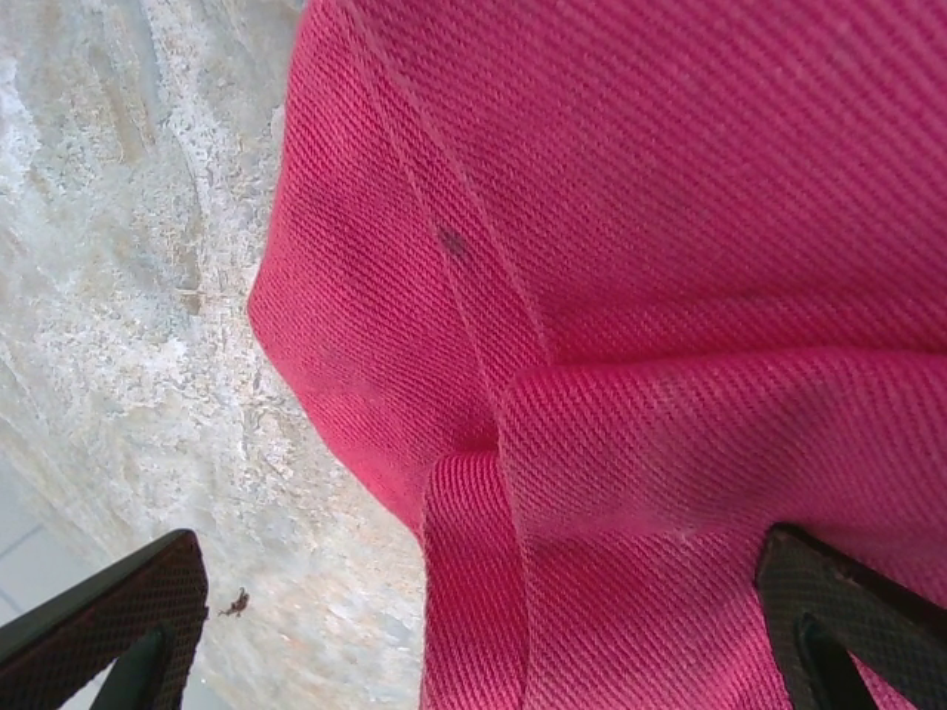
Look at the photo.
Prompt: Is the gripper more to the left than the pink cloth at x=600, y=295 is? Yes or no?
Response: Yes.

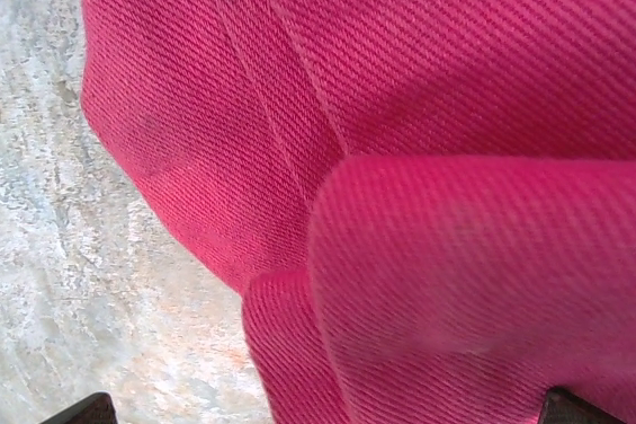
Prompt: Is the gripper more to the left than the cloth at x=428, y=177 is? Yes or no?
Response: Yes.

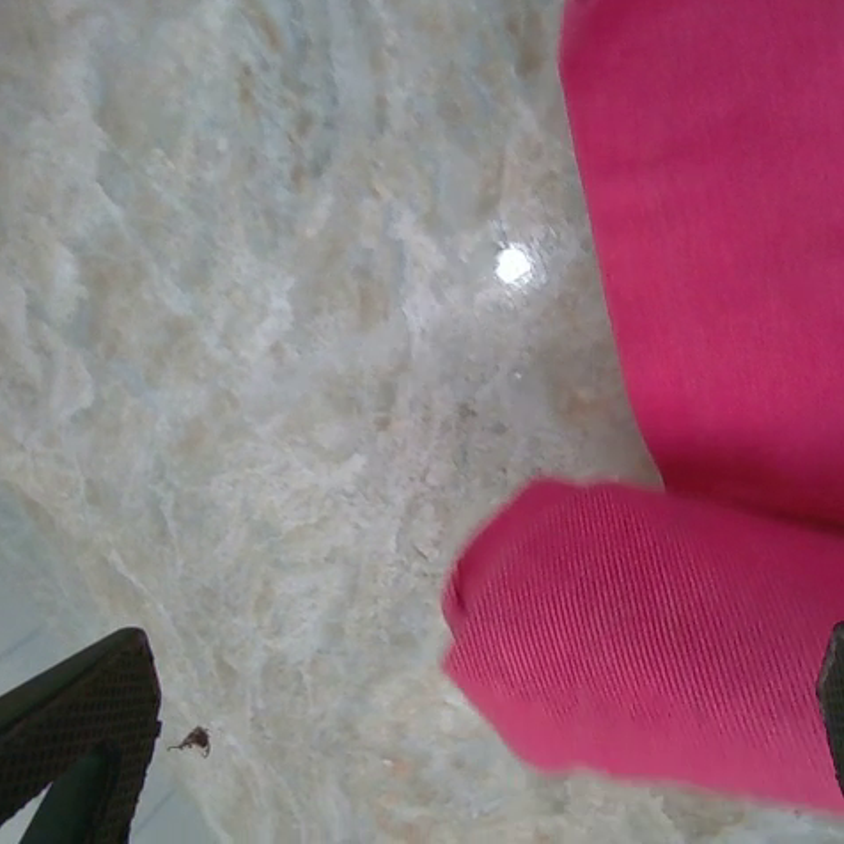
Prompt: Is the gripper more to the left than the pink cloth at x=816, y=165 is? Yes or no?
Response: Yes.

